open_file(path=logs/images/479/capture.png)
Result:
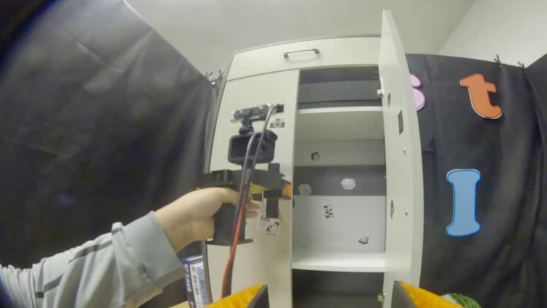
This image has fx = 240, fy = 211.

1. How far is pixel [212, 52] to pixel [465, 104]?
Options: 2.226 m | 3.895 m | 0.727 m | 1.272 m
2.226 m
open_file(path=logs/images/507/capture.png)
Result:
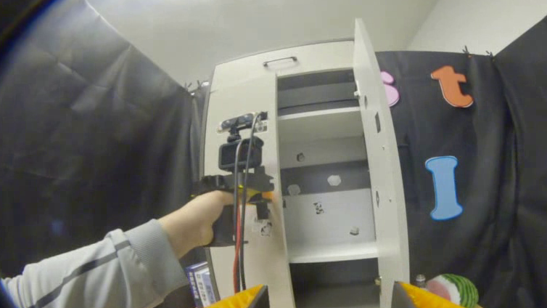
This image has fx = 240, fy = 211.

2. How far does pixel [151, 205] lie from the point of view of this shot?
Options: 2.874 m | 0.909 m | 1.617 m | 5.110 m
0.909 m
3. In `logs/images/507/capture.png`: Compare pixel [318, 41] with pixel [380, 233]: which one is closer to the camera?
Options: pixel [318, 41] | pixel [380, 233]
pixel [380, 233]
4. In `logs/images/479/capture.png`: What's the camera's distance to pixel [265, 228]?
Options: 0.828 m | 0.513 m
0.513 m
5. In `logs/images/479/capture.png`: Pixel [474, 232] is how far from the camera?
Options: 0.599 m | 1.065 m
0.599 m
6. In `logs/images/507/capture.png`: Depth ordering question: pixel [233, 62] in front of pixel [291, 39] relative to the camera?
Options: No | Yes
Yes
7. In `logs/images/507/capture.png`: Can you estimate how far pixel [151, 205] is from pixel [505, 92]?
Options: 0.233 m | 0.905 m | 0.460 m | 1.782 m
1.782 m
